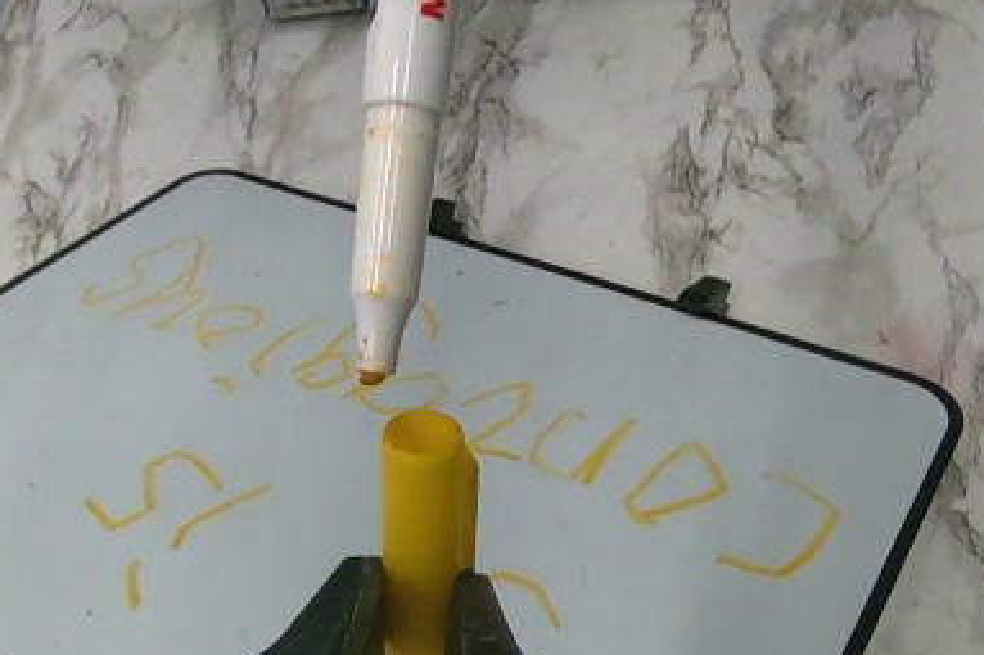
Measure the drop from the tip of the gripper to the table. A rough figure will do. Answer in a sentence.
To bring its tips level with the table, the hand must descend 30 centimetres.
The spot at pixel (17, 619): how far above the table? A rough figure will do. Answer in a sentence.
The spot at pixel (17, 619) is 17 centimetres above the table.
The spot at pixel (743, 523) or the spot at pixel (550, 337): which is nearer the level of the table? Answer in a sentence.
The one that's lower is the spot at pixel (550, 337).
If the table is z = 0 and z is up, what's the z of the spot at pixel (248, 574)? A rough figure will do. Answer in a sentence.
The spot at pixel (248, 574) is 14 centimetres above the table.
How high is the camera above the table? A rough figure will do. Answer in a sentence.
The camera is 44 centimetres above the table.
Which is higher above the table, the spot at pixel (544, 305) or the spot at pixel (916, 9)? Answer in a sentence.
Of the spot at pixel (544, 305) and the spot at pixel (916, 9), the spot at pixel (544, 305) is higher.
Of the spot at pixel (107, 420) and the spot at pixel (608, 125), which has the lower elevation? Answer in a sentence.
The one that's lower is the spot at pixel (608, 125).
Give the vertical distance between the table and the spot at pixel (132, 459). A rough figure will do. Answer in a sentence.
The spot at pixel (132, 459) is 13 centimetres above the table.
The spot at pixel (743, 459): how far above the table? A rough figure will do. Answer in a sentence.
Measured up from the table, the spot at pixel (743, 459) is at 7 centimetres.
